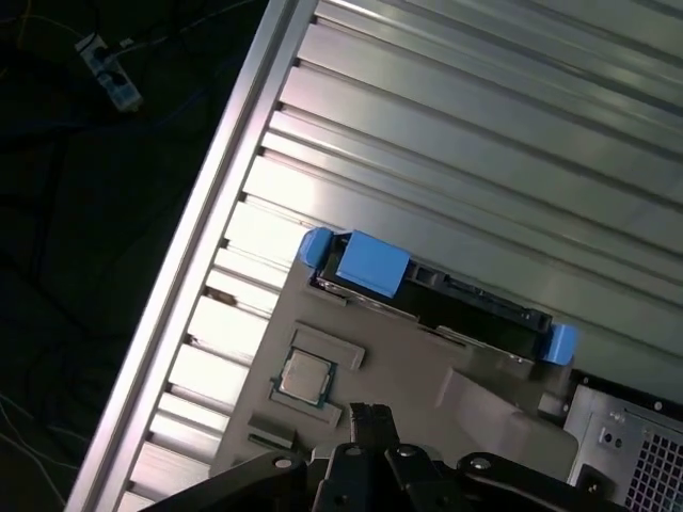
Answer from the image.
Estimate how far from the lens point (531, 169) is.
Point (531, 169) sits 34.4 cm from the camera.
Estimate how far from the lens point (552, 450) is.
Point (552, 450) sits 18.6 cm from the camera.
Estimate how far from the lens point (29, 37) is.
Point (29, 37) sits 113.1 cm from the camera.
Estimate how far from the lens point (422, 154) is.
Point (422, 154) sits 34.2 cm from the camera.
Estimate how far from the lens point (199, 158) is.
Point (199, 158) sits 113.9 cm from the camera.
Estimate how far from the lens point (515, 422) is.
Point (515, 422) sits 19.2 cm from the camera.
